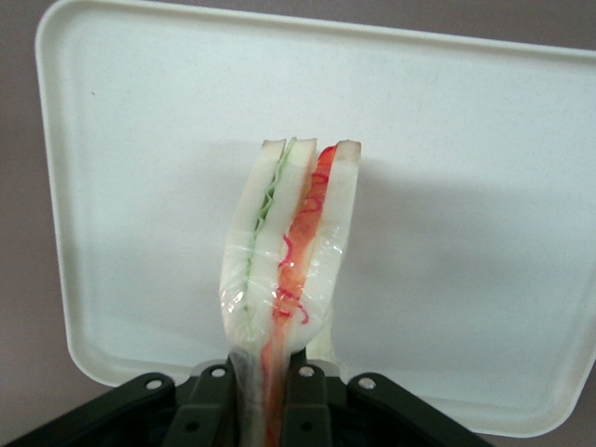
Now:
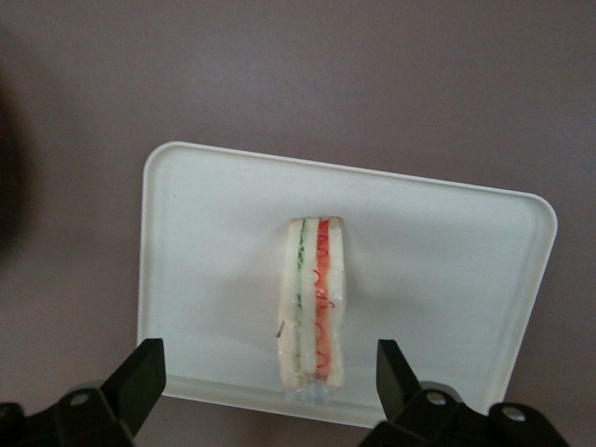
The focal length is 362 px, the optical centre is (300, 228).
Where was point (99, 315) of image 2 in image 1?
[10, 280]
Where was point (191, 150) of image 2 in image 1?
[110, 14]
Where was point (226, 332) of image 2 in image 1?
[190, 298]
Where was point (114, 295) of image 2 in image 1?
[27, 251]
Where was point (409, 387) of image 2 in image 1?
on the gripper
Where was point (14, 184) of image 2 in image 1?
out of view
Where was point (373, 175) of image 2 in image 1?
[401, 44]
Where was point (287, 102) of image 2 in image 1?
out of view
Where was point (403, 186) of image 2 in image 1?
[449, 61]
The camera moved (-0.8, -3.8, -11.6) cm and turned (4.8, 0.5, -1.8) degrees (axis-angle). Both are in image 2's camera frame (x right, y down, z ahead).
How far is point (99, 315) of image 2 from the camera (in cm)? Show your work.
In image 1: (10, 280)
Lens distortion: small
Without the rotation = (10, 280) rotated by (-4.8, -0.5, 1.8) degrees = (-2, 302)
Disparity in x = -2 - 99 = -101 px
Pixels from centre = -2 - 300 = -302 px
Depth = (focal length * move right - pixels from centre * move ahead) / disparity = (362 * (-0.8) - (-302) * (-11.6)) / (-101) = (-289.6 - 3503.2) / (-101) = -3792.8 / (-101) = 37.6 cm
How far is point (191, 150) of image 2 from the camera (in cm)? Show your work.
In image 1: (110, 14)
Lens distortion: small
Without the rotation = (110, 14) rotated by (-4.8, -0.5, 1.8) degrees = (121, 47)
Disparity in y = 47 - 150 = -103 px
Pixels from centre = 47 - 228 = -181 px
Depth = (focal length * move down - pixels from centre * move ahead) / disparity = (362 * (-3.8) - (-181) * (-11.6)) / (-103) = (-1375.6 - 2099.6) / (-103) = -3475.2 / (-103) = 33.7 cm
